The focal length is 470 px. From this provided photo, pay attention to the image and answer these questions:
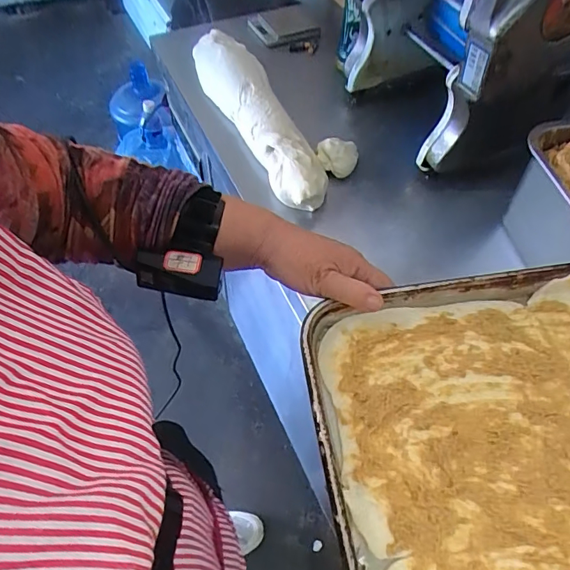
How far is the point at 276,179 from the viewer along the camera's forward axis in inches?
27.73

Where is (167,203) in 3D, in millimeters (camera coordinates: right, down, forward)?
(-94, -65, 376)

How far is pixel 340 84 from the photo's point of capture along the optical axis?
83.5 cm

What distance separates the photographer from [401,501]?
317 millimetres

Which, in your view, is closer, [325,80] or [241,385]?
[325,80]

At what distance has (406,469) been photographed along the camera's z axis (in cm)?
33.0

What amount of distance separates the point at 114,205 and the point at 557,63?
631mm

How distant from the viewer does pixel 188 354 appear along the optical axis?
137.4 cm

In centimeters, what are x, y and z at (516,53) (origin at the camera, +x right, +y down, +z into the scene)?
(28.1, -28.1, 57.1)

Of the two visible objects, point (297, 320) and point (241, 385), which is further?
point (241, 385)

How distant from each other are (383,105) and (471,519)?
2.545ft

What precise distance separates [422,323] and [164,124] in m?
1.05

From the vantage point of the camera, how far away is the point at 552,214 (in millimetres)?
649

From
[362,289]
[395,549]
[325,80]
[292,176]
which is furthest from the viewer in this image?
[325,80]

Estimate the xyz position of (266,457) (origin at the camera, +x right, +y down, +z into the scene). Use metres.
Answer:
(-0.050, 0.479, 1.298)

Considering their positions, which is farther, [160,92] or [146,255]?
[160,92]

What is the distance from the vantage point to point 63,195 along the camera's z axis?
367 millimetres

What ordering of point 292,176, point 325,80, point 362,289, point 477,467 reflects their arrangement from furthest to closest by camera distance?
point 325,80, point 292,176, point 362,289, point 477,467

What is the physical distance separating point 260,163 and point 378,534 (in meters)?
0.57

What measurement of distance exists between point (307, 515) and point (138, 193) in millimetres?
1080

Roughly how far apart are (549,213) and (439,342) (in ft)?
1.28

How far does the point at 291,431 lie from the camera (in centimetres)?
109.8

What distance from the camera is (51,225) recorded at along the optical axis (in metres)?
0.36
